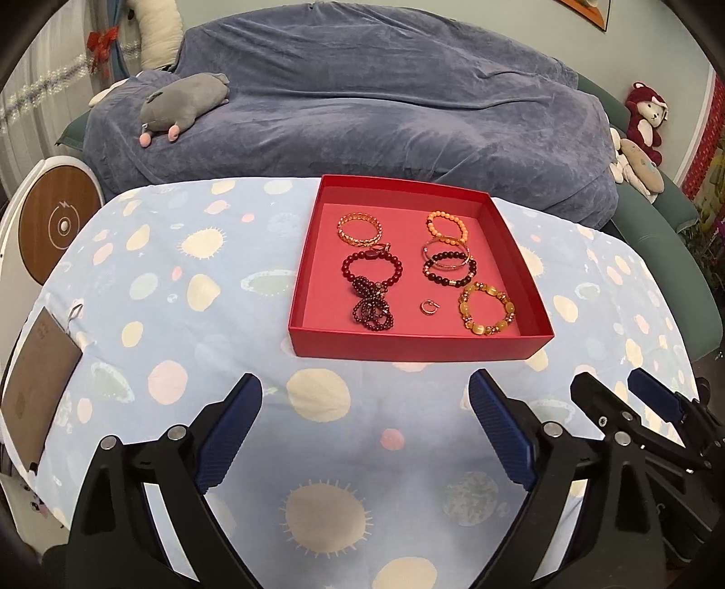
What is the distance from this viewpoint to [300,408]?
0.700ft

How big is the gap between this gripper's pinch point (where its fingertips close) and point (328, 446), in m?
0.112

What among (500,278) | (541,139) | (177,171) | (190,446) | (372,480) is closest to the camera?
(190,446)

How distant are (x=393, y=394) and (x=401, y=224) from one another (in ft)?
0.754

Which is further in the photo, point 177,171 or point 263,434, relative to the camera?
point 177,171

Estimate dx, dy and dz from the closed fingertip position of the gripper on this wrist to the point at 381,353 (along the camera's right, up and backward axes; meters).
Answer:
(0.016, -0.015, -0.103)

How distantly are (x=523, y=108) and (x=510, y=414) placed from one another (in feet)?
4.402

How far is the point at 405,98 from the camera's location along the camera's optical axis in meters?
0.927

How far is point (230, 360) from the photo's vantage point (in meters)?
0.231

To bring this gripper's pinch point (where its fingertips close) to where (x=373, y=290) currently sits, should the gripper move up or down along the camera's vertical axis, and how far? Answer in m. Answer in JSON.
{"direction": "up", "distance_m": 0.039}

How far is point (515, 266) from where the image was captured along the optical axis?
29.3 cm

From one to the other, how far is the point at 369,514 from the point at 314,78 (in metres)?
1.310

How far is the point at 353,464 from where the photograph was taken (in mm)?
189

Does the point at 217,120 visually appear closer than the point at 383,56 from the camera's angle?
Yes

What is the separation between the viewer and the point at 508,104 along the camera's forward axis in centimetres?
89.0

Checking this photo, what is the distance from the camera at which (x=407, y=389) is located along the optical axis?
23.3 cm

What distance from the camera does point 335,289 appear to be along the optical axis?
0.292 m

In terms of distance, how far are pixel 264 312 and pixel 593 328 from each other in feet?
1.377

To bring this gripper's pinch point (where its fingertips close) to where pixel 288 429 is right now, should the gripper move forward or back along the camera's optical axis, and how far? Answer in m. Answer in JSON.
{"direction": "forward", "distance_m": 0.071}

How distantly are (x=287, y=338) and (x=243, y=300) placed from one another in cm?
6.7

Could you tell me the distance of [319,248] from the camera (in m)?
0.326

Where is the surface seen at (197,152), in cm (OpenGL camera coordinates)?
(-54.2, 46.4, -70.9)

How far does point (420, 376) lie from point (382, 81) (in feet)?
3.783

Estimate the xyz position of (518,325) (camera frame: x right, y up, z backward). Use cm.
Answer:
(17.5, -3.5, -27.9)

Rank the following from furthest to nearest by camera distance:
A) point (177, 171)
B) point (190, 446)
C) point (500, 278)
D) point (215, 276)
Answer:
point (177, 171), point (500, 278), point (215, 276), point (190, 446)

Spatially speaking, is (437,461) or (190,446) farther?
(437,461)

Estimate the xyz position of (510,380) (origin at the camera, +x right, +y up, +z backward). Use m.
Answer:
(0.147, -0.086, -0.242)
